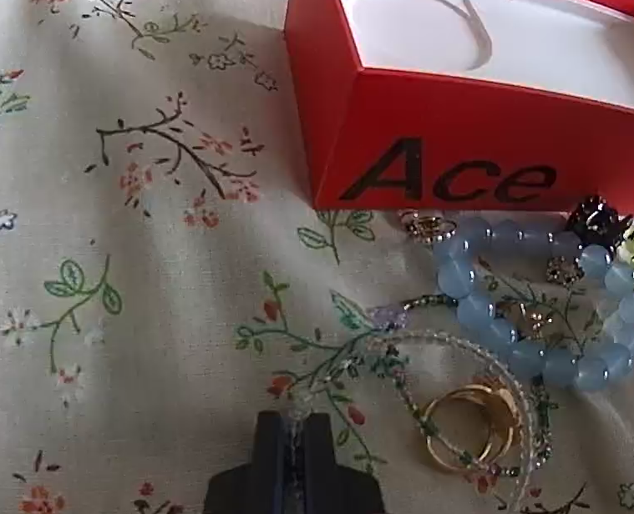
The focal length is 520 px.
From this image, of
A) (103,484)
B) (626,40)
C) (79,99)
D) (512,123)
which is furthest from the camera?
(626,40)

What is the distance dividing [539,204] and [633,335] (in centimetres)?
5.7

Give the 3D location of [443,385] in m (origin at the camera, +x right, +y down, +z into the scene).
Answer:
(0.036, 0.036, 0.138)

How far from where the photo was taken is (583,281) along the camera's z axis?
15.6 centimetres

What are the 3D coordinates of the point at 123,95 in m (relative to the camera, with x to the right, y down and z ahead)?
(-0.061, -0.053, 0.151)

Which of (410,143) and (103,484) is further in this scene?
(410,143)

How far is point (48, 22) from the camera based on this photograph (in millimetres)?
165

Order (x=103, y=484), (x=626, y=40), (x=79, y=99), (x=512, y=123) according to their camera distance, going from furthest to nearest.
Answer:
(x=626, y=40) > (x=79, y=99) > (x=512, y=123) > (x=103, y=484)

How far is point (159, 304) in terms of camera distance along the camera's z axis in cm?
12.6

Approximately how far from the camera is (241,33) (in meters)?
0.184

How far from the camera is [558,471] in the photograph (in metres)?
0.133

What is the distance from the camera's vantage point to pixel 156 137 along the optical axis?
0.466 ft

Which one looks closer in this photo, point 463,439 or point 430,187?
point 463,439

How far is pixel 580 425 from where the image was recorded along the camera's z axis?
13.8cm

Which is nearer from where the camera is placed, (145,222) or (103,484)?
(103,484)

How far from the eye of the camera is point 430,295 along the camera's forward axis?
5.98 inches

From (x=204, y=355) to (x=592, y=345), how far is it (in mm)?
120

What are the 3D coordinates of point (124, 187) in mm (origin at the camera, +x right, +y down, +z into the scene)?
(-54, -20, 136)

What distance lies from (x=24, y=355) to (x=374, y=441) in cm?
9.2

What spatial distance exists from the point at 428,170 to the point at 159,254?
0.079 meters

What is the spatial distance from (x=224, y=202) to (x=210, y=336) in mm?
37

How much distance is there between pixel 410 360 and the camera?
0.455ft

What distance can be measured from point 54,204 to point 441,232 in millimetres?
118
